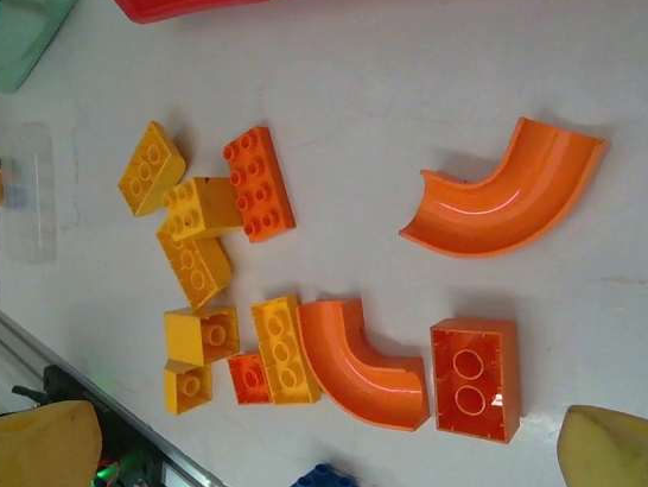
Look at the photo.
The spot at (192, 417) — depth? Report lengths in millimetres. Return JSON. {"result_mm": 353}
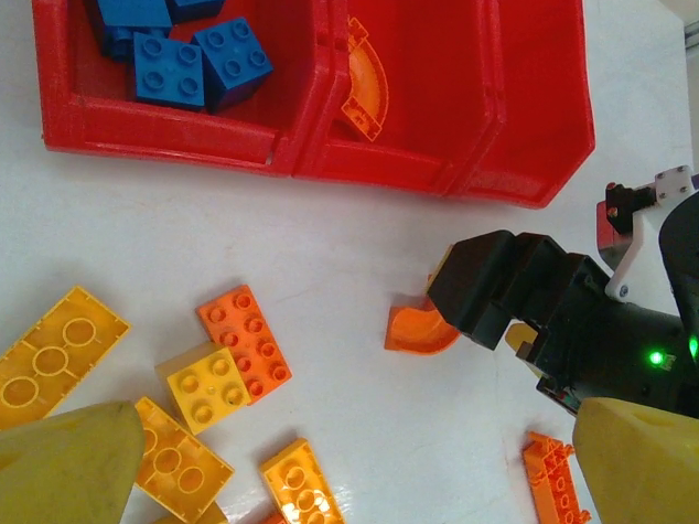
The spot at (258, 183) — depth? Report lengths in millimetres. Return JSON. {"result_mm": 272}
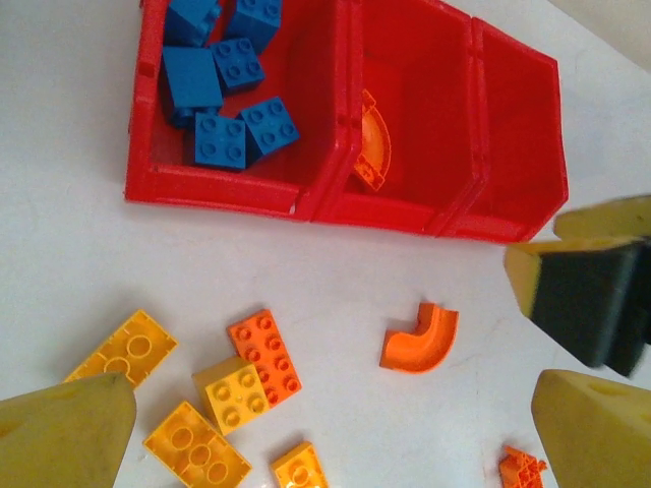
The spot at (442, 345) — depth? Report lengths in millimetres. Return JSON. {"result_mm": 353}
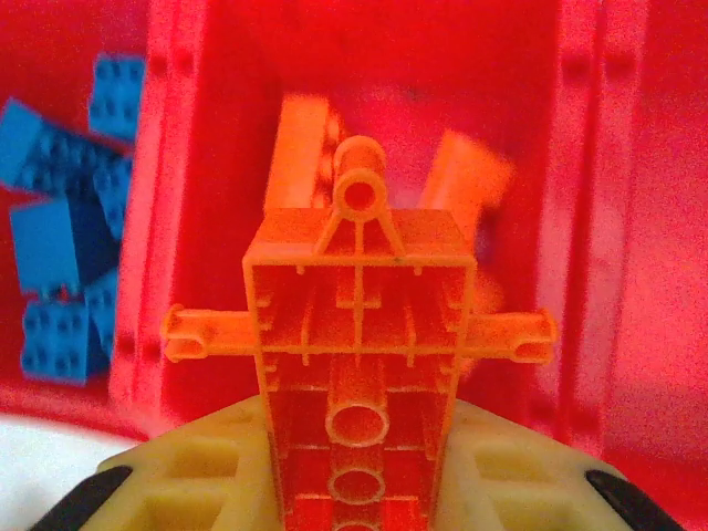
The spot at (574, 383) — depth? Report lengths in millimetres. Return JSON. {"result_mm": 107}
